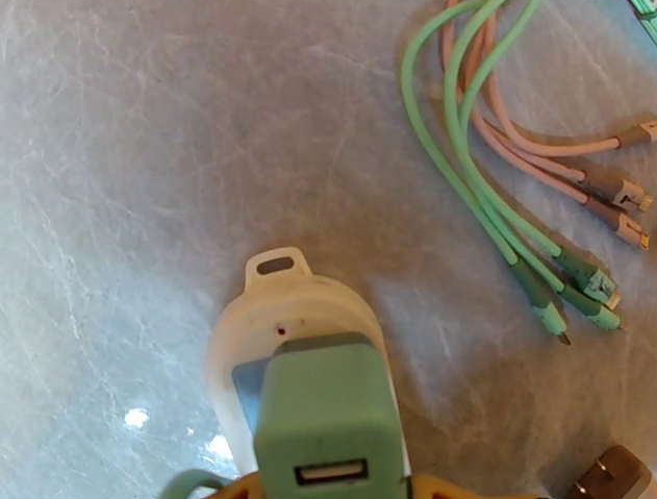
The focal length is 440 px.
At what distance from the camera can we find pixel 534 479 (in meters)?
0.15

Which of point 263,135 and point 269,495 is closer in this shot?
point 269,495

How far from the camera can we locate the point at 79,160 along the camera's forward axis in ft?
0.43

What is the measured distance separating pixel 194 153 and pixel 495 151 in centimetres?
9.8

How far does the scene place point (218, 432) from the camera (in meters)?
0.14

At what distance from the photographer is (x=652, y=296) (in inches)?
5.78

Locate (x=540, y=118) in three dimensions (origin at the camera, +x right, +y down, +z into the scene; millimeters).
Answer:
(75, -47, 137)

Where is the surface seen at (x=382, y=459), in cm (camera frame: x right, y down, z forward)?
(0.9, 3.5, 6.7)

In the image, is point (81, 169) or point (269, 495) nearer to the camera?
point (269, 495)

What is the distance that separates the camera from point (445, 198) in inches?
5.44

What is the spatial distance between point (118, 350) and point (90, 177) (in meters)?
0.06

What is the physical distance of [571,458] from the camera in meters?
0.15

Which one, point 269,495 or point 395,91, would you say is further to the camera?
point 395,91

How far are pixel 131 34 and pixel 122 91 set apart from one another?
0.02 meters

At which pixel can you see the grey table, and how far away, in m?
(73, 145), 0.130 m

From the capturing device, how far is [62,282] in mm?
134

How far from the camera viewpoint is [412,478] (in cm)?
8.3

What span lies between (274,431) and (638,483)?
0.17m
